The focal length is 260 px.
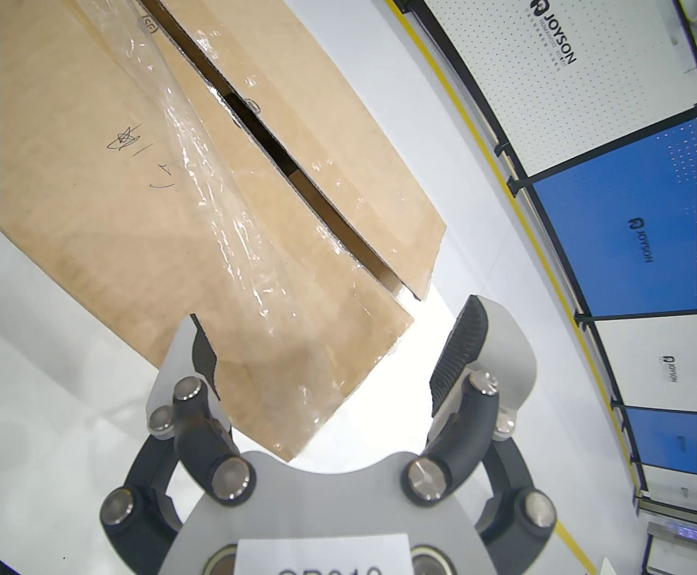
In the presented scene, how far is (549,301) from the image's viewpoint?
2.06 m

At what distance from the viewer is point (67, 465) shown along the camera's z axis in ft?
0.66

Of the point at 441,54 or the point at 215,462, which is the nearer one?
the point at 215,462

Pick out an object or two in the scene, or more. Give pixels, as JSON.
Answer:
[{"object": "thin dark slit", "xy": [272, 149]}]

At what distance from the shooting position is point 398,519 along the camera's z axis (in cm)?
5.1

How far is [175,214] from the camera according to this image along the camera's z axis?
12.5 centimetres

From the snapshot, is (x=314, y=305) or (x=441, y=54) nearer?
(x=314, y=305)

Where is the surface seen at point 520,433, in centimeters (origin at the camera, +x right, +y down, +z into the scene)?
(108.7, 93.2, 166.4)

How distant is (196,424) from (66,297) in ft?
0.84

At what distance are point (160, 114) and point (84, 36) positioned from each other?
0.05 meters

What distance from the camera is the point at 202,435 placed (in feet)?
0.22

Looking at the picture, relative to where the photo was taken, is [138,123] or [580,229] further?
[580,229]

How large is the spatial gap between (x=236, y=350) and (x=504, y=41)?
7.349ft

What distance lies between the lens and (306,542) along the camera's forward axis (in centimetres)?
4.7

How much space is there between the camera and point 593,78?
133.8cm

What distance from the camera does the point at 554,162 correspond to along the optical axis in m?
1.76

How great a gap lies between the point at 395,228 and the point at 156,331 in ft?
0.54

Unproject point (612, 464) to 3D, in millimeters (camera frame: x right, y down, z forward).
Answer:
(2720, 1820, 2532)
